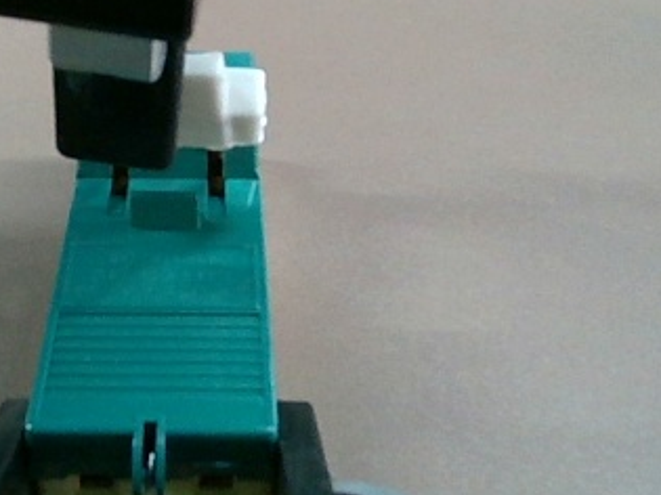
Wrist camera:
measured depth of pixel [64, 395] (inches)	5.5
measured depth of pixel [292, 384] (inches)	7.3
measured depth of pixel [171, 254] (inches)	6.5
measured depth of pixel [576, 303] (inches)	8.5
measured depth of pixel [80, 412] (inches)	5.4
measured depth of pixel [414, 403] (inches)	7.3
